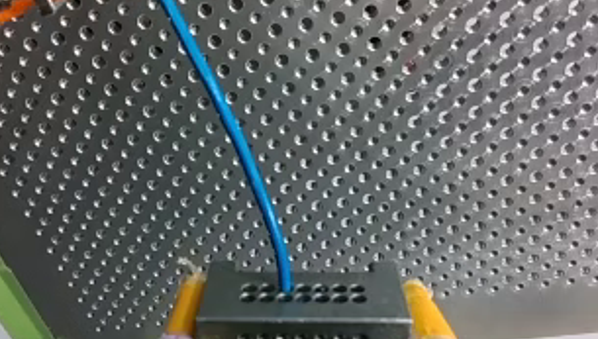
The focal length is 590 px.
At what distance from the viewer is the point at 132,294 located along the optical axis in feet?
1.709

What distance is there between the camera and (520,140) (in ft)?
1.366

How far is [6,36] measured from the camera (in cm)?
39.3

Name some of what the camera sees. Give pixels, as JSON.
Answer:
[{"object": "connector", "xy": [300, 298]}]

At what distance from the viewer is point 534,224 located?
45.2cm

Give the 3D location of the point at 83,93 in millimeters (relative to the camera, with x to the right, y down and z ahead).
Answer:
(-150, -53, 416)

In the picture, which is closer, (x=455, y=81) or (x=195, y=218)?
(x=455, y=81)

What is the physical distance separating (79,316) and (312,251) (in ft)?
0.767

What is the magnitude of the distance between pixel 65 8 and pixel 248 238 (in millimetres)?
212

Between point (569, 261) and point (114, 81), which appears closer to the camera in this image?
point (114, 81)

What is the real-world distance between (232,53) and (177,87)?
1.77 inches

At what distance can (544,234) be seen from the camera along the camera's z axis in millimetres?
456

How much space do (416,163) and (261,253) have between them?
149mm

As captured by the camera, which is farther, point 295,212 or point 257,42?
point 295,212

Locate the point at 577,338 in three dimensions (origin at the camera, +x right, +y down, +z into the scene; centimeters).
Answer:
(24.8, 15.0, 52.1)

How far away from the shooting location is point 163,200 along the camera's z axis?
0.461 meters

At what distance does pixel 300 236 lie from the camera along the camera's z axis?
47.2 centimetres

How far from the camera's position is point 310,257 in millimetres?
484
